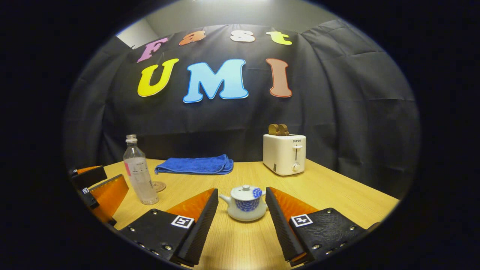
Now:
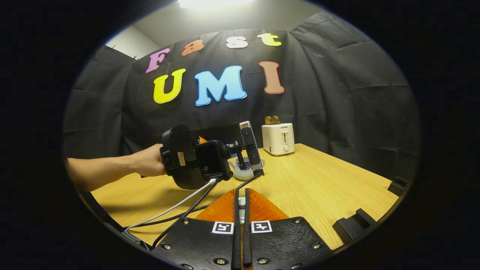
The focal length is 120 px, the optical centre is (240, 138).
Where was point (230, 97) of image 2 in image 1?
[226, 95]
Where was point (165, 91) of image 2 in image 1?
[151, 83]
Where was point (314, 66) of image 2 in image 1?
[326, 71]
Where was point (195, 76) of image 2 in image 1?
[188, 67]
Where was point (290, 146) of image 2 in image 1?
[301, 164]
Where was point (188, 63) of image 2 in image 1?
[183, 53]
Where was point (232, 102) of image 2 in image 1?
[229, 102]
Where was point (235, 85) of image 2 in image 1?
[235, 81]
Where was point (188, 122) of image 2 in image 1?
[172, 122]
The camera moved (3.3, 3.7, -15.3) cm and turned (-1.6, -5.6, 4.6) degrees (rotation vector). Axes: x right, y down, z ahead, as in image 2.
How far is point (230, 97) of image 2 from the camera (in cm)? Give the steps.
Match in image 1: (226, 95)
Lens distortion: too large to triangulate
Estimated depth ≈ 73.3 cm
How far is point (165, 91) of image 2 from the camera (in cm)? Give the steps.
Match in image 1: (151, 83)
Lens distortion: too large to triangulate
Estimated depth ≈ 72.1 cm
